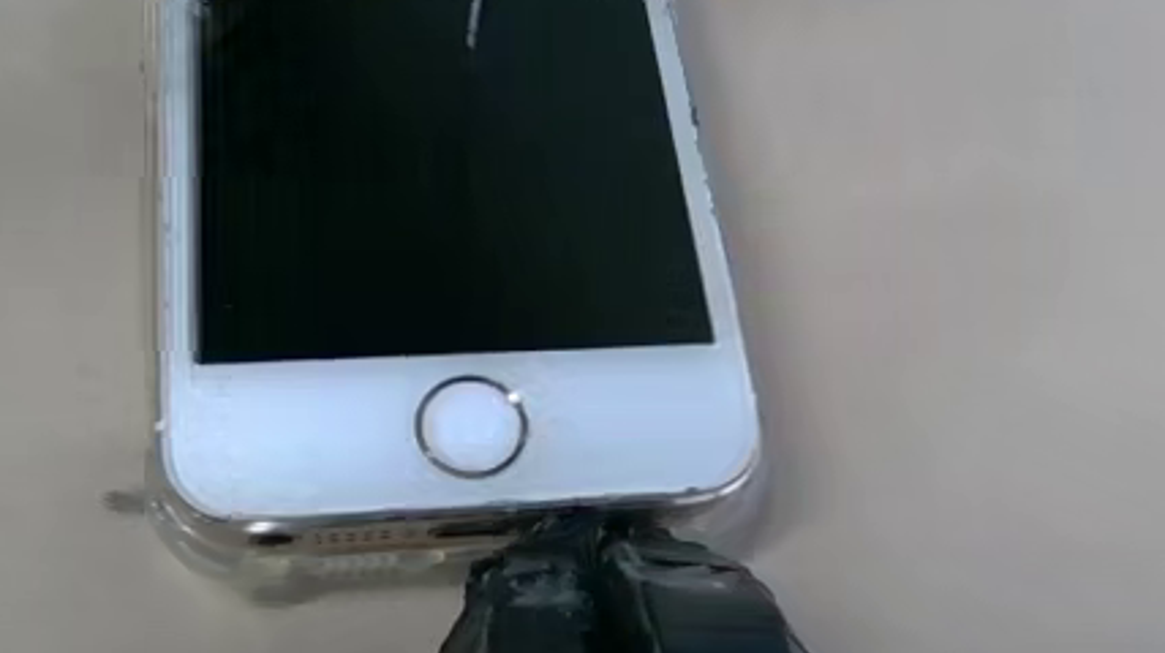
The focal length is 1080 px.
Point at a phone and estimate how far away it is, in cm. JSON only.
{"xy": [447, 325], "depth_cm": 10.1}
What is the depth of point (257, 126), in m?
0.104
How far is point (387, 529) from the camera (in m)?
0.097
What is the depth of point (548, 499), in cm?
9.7
